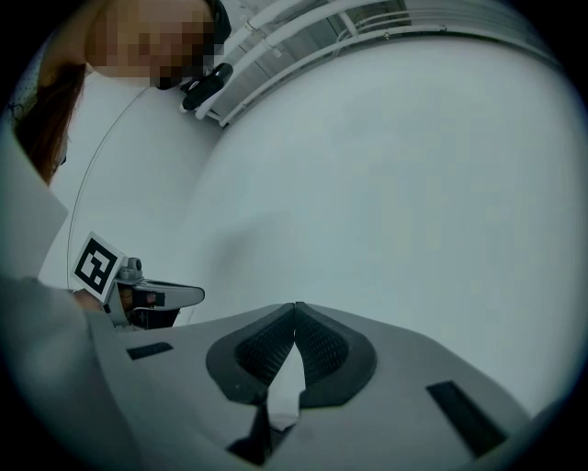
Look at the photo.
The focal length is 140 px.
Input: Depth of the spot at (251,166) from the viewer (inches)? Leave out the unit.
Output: 15.4
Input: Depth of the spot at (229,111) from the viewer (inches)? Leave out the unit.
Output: 38.2
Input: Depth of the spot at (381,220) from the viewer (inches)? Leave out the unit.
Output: 6.0
